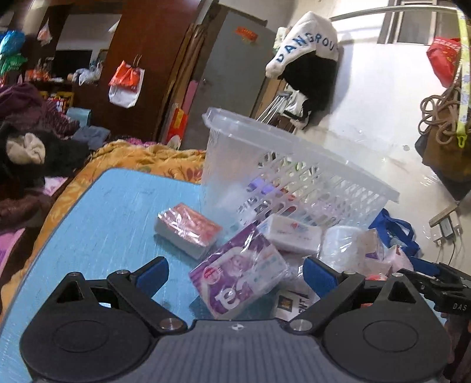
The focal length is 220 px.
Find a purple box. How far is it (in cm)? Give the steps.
Position in the image: (247, 266)
Edges: (203, 301), (273, 246)
Size in the image = √((273 - 203)² + (301 - 246)²) = 89 px
Physical size ≈ 6.2 cm
Depth = focal length · physical size / size in the image = 220 · 6.2 / 89 = 15.3 cm
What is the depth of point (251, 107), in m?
2.554
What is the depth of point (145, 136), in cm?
213.2
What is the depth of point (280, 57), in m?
1.004
